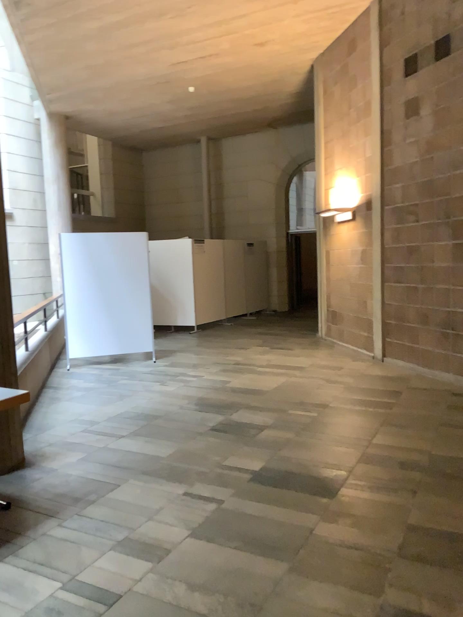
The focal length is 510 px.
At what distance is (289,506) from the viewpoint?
3.09m

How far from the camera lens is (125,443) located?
13.7 ft

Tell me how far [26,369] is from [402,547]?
315 cm

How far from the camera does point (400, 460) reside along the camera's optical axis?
146 inches

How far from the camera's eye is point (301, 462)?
3.71m

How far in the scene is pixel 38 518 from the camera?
9.92 ft

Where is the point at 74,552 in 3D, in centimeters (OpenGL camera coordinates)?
(-82, -128, -267)

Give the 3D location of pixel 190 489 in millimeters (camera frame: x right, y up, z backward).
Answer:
(-274, -1193, -3348)

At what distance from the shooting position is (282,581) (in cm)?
239

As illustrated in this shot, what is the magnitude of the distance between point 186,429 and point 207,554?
6.24 feet

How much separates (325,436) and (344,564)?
1.73 metres

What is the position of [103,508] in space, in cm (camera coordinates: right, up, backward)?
(-79, -123, -313)

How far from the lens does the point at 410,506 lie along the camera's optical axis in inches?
120

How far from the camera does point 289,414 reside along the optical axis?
4781 millimetres

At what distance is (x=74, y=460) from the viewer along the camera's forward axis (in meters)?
3.86
